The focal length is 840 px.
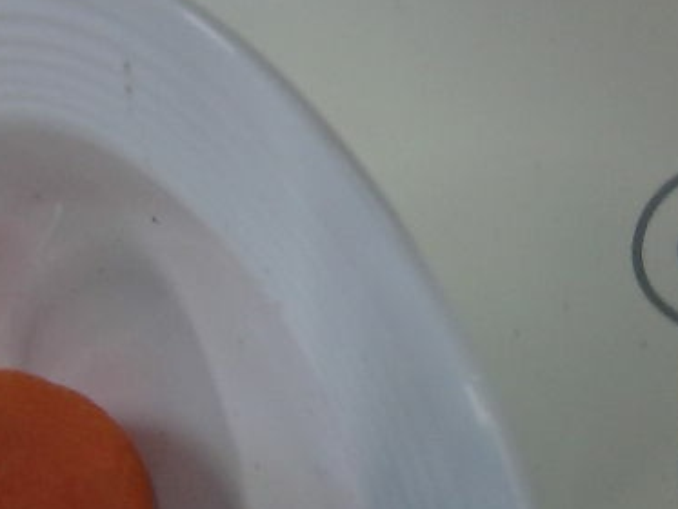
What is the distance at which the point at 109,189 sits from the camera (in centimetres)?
15.9

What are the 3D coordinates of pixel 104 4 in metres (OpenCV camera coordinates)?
(-0.038, -0.040, 0.136)

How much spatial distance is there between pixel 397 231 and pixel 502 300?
0.313ft

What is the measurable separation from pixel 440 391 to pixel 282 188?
37mm

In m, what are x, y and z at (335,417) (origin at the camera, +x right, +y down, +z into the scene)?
(-0.001, 0.024, 0.121)

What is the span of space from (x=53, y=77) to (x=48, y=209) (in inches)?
1.45

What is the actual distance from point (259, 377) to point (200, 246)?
0.090ft

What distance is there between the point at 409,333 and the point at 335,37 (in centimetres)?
12.4

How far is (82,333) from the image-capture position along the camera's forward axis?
188 millimetres

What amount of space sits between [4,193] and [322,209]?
0.087 meters

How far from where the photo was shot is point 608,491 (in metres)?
0.195

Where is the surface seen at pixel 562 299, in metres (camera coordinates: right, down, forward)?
(0.052, 0.010, 0.195)

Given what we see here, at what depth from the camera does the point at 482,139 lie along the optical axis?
0.658 ft

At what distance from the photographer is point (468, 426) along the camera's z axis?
0.111 metres

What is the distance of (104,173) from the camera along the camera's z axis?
15.6cm

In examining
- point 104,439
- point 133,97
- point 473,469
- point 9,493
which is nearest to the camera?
point 473,469

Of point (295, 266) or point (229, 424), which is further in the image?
point (229, 424)

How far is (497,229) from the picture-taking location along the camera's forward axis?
0.661ft

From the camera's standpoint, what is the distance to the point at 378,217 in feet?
0.376

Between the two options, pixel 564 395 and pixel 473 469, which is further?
pixel 564 395

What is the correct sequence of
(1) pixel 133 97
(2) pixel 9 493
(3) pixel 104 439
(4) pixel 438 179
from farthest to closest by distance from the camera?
(4) pixel 438 179
(3) pixel 104 439
(2) pixel 9 493
(1) pixel 133 97

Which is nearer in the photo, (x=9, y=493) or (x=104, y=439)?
(x=9, y=493)

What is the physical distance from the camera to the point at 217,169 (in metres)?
0.130
